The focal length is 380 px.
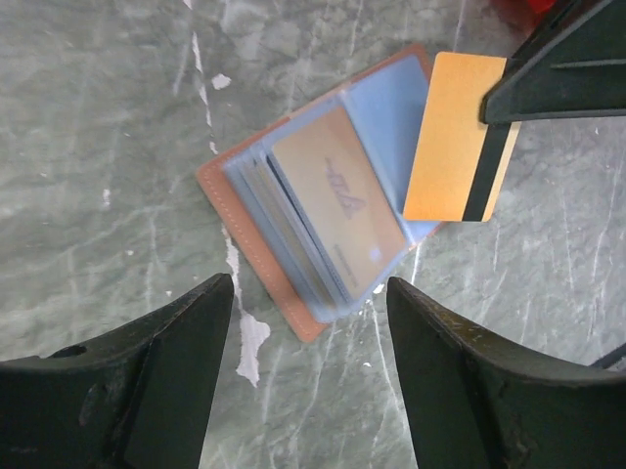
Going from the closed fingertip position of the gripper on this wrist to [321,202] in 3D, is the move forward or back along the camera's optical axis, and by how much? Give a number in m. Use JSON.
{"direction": "forward", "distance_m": 0.034}

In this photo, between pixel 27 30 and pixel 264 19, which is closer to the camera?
pixel 27 30

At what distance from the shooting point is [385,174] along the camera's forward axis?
0.695 ft

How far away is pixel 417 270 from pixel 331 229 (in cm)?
8.6

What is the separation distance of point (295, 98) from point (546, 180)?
0.736 ft

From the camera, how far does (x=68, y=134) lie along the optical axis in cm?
15.3

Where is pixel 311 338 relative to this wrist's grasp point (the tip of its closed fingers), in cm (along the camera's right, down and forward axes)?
(-0.1, 3.7, 6.0)

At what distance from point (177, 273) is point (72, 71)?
3.67 inches

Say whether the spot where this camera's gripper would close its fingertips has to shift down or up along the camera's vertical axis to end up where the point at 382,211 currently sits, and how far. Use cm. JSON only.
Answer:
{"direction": "up", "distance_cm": 3.3}

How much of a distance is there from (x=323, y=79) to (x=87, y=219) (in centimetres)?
13.5

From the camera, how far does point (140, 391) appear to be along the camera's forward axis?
0.229 ft

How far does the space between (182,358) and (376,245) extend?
0.131 m

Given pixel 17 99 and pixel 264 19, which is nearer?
pixel 17 99

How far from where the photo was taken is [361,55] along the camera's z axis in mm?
216

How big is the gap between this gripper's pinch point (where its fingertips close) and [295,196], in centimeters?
4.6

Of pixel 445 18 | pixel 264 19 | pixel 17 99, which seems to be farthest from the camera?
pixel 445 18

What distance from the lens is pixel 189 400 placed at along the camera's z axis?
0.315 ft

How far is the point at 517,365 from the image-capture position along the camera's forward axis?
68 mm

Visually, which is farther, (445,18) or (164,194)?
(445,18)

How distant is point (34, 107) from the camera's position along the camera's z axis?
0.147 meters

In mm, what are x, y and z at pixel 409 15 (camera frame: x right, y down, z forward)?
(59, -135, 230)

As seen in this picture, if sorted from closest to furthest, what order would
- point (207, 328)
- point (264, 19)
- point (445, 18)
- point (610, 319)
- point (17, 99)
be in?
point (207, 328), point (17, 99), point (264, 19), point (445, 18), point (610, 319)

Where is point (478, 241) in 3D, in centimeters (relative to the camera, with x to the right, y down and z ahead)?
(11.8, 0.3, 27.0)

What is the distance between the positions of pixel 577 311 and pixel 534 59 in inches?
10.17

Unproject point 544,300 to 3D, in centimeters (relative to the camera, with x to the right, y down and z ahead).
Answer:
(19.1, 5.2, 31.2)

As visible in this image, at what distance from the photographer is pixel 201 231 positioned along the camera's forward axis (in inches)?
7.10

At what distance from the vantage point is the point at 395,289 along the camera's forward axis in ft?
0.425
